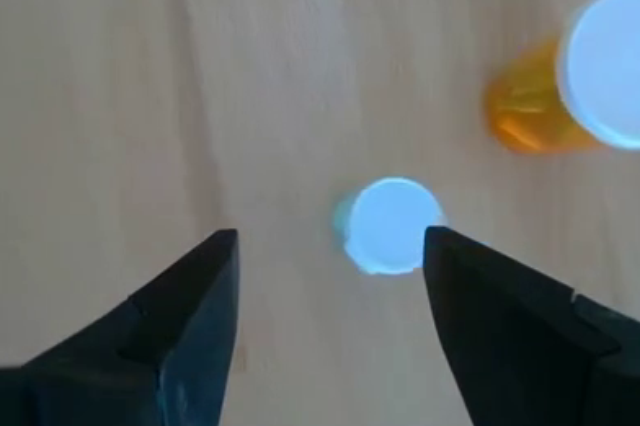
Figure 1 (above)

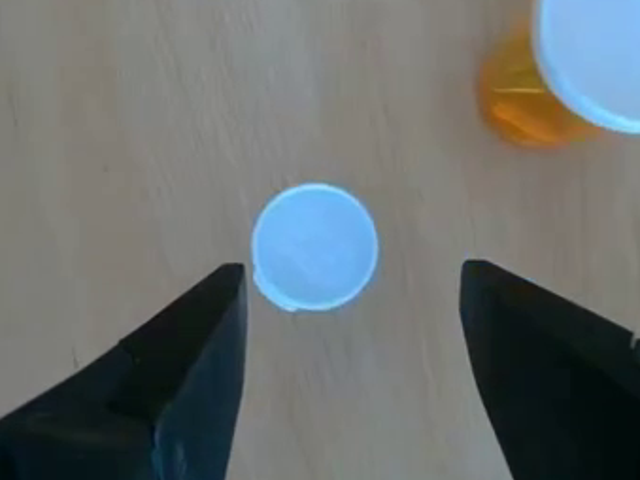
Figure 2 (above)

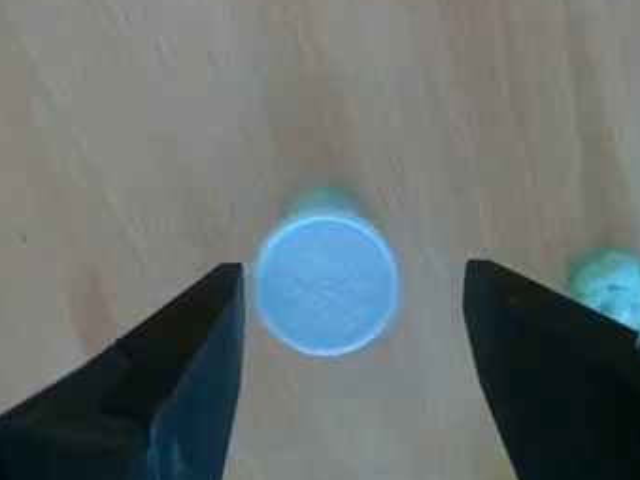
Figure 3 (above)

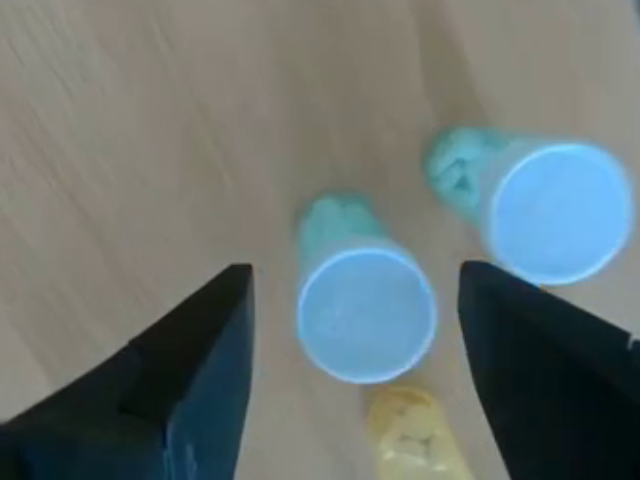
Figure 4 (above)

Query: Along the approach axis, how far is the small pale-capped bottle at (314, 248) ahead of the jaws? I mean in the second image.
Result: Around 14 millimeters to go.
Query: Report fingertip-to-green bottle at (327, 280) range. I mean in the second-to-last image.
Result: Looks like 5 millimeters.
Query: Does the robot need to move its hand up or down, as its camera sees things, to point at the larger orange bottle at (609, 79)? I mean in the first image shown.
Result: Up, toward the larger orange bottle at (609, 79).
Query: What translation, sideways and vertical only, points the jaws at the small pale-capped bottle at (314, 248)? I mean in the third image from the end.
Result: It needs 6 millimeters to the left and 2 millimeters up.
